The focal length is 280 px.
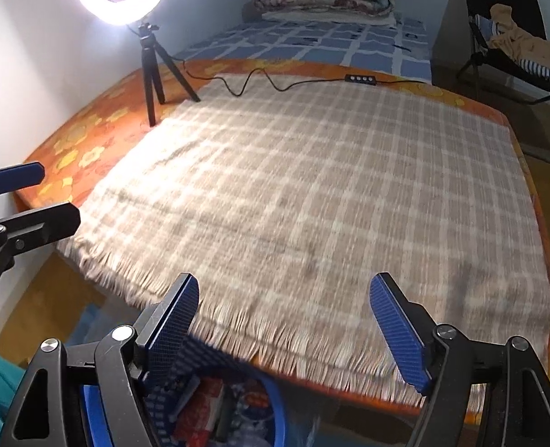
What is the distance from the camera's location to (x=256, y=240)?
29.6cm

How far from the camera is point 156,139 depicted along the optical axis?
0.45 meters

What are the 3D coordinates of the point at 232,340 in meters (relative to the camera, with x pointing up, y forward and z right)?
(-0.107, 0.236, -0.039)

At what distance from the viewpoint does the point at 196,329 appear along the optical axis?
0.24 meters

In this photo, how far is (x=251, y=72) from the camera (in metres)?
0.59

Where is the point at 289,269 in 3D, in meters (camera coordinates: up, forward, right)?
(-0.046, 0.273, 0.015)

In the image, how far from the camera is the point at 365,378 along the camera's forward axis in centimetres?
20.2

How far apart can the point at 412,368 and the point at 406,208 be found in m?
0.27

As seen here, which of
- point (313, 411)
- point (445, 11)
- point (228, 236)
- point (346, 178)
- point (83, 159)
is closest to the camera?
point (228, 236)

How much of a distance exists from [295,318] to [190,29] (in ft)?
4.23

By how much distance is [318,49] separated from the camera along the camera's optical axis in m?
0.77

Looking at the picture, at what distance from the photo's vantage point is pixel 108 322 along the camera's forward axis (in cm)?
57.1

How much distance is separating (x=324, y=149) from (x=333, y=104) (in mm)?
139

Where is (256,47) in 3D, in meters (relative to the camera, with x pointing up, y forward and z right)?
(0.625, 0.845, -0.073)

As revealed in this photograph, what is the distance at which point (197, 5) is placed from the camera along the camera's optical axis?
95.8 cm

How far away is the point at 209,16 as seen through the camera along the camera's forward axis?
1.05 metres

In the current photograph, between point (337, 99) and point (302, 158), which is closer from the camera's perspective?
point (302, 158)

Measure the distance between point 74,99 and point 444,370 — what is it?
103.5cm

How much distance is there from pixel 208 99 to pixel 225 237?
0.36 meters

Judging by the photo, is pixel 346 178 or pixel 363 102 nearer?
pixel 346 178

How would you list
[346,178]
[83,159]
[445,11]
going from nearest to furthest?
[346,178] → [83,159] → [445,11]

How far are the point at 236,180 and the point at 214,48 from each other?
0.84 meters

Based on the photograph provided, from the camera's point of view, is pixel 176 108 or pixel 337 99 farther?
pixel 176 108
